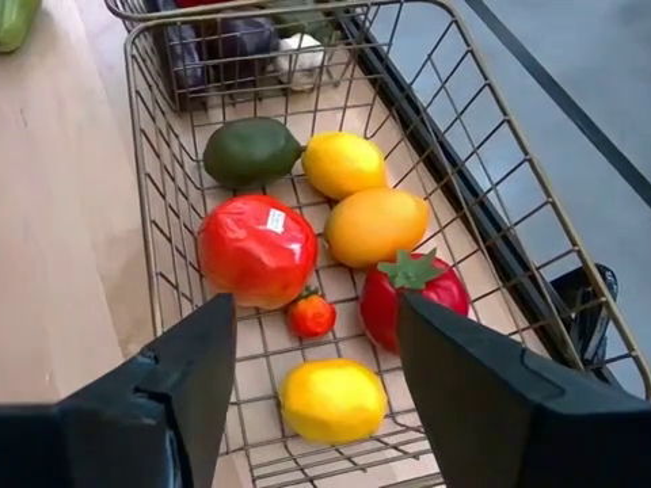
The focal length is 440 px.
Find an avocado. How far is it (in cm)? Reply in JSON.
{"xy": [251, 151], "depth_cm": 33.7}
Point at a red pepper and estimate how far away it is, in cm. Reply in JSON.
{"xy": [257, 250], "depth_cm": 28.1}
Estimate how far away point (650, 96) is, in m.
1.69
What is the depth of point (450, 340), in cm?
7.9
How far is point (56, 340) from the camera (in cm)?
31.1
